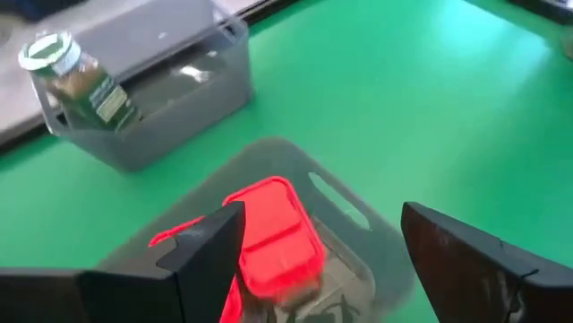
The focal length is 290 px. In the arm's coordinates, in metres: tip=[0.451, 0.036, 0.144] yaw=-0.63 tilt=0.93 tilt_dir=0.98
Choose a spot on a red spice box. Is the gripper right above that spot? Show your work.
Red spice box: pixel (272, 238)
Spot straight below the gripper: (313, 257)
Error right in the image ≈ -0.023 m
Error up in the image ≈ 0.012 m
Image right, in the arm's axes = (cos(yaw), sin(yaw)) = (cos(-0.63), sin(-0.63)) = (0.808, -0.589)
Image up, in the arm's axes = (-sin(yaw), cos(yaw)) = (0.589, 0.808)
Move = error right × image right + error up × image up = -0.023 × (0.808, -0.589) + 0.012 × (0.589, 0.808) = (-0.012, 0.023) m
Goal = tip + move = (0.451, 0.036) + (-0.012, 0.023) = (0.439, 0.059) m
Length of the move = √((-0.012)² + 0.023²) = 0.026 m
Lined up (within 0.02 m)? 0.026 ≥ 0.02, so no
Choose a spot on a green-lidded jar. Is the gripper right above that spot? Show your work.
Green-lidded jar: pixel (77, 81)
Spot straight below the gripper: (313, 257)
Error right in the image ≈ -0.203 m
Error up in the image ≈ 0.160 m
Image right, in the arm's axes = (cos(yaw), sin(yaw)) = (cos(-0.63), sin(-0.63)) = (0.808, -0.589)
Image up, in the arm's axes = (-sin(yaw), cos(yaw)) = (0.589, 0.808)
Move = error right × image right + error up × image up = -0.203 × (0.808, -0.589) + 0.160 × (0.589, 0.808) = (-0.070, 0.249) m
Goal = tip + move = (0.451, 0.036) + (-0.070, 0.249) = (0.381, 0.285) m
Length of the move = √((-0.070)² + 0.249²) = 0.259 m
Lined up (within 0.02 m)? 0.259 ≥ 0.02, so no
